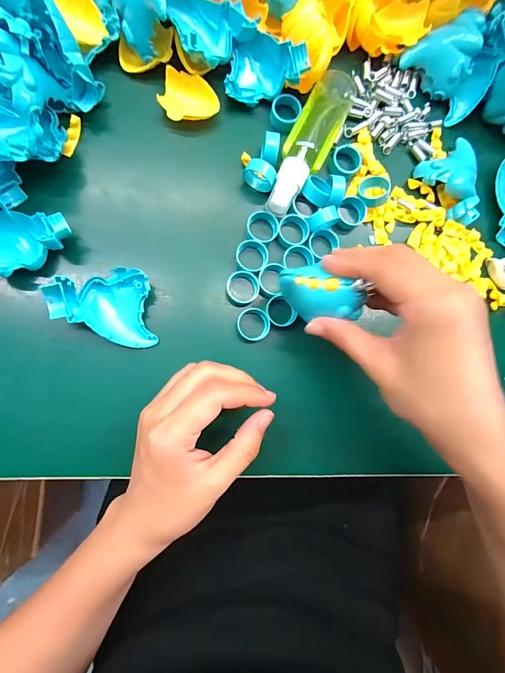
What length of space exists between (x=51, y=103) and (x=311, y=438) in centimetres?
32.2

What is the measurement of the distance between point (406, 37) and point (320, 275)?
233 millimetres

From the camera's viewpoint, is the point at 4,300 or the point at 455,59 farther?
the point at 455,59

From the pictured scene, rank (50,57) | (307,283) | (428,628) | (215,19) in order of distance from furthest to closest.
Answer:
(428,628) → (215,19) → (50,57) → (307,283)

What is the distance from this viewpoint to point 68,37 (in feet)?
0.766

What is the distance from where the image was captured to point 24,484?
2.019 ft

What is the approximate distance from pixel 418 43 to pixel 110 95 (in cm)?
25.8

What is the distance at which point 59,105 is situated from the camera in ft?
0.833

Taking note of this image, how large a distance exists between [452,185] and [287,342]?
191 mm

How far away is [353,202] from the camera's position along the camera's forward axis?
0.958 ft

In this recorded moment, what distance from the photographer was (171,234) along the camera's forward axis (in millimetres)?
272

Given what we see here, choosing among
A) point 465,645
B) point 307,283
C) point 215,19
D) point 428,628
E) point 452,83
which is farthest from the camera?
point 428,628

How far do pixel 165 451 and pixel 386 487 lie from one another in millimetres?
340

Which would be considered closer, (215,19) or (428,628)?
(215,19)

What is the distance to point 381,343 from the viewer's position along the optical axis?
20.2 centimetres

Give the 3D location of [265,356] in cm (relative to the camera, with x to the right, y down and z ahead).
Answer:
(1.1, 1.7, 28.7)

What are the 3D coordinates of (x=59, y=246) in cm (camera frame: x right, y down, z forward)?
(-13.4, -6.3, 23.7)

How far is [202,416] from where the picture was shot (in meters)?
0.195

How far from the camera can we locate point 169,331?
27.7 centimetres

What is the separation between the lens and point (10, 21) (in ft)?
0.684

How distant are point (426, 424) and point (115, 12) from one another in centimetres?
35.6

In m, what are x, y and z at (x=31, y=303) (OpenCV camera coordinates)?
(-0.164, -0.025, 0.253)

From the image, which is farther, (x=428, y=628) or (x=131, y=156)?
(x=428, y=628)
